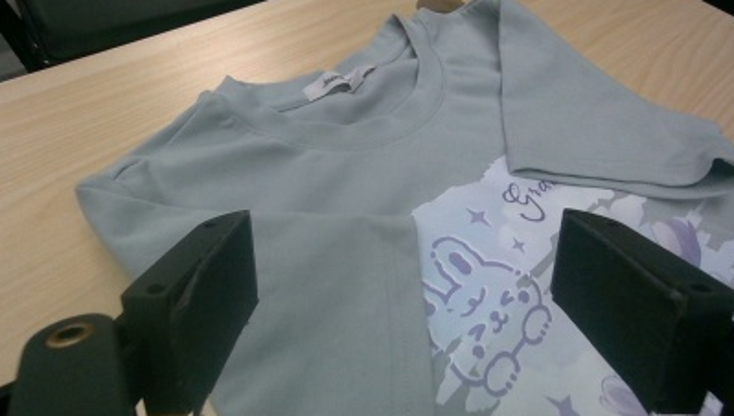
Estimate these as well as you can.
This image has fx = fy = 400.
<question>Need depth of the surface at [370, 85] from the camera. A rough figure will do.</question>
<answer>Roughly 27 centimeters from the viewpoint.</answer>
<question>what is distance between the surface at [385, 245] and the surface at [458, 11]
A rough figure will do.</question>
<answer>It comes to 23 centimeters.</answer>
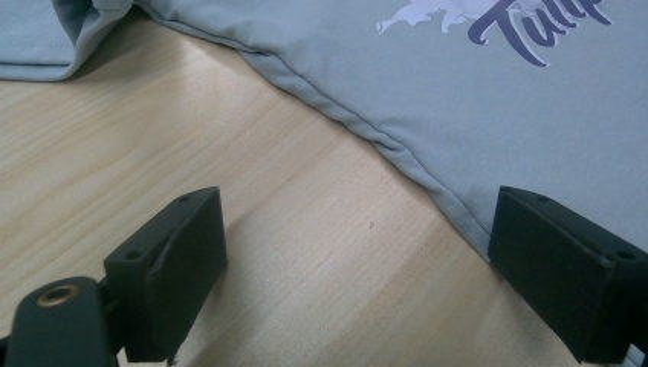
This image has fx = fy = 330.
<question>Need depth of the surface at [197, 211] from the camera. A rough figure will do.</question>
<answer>Roughly 8 centimeters from the viewpoint.</answer>
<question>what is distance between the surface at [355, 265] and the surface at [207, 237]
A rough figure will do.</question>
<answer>It comes to 4 centimeters.</answer>
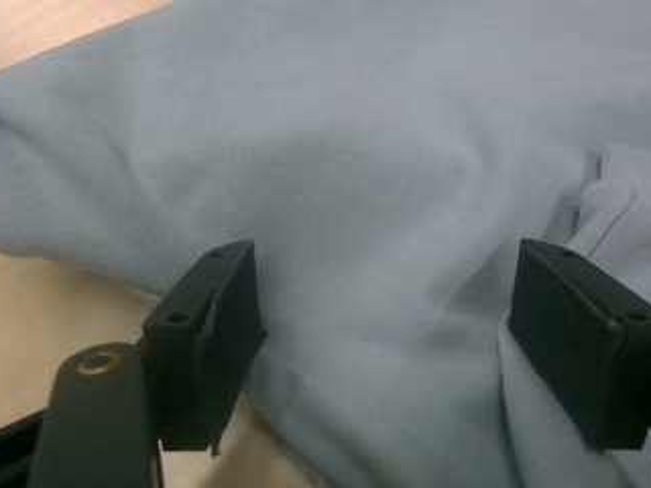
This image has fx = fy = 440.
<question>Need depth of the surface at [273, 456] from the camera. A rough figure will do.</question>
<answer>Roughly 9 centimeters from the viewpoint.</answer>
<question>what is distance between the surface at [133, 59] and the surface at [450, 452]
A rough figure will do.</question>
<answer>It comes to 14 centimeters.</answer>
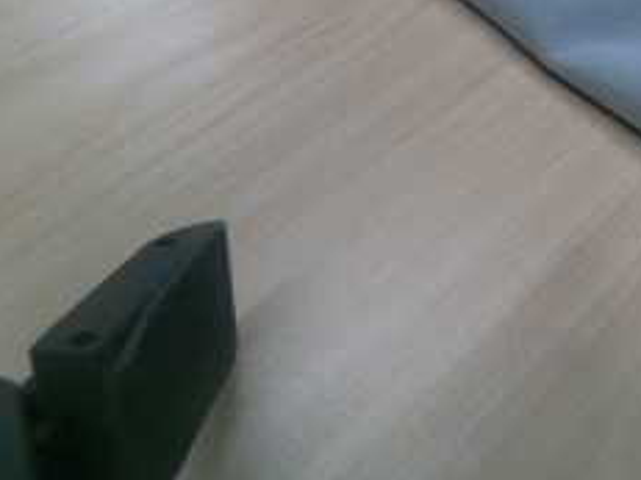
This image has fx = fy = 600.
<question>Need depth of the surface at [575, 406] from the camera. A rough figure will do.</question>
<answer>Roughly 10 centimeters from the viewpoint.</answer>
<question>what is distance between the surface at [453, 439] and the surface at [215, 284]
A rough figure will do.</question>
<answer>It comes to 5 centimeters.</answer>
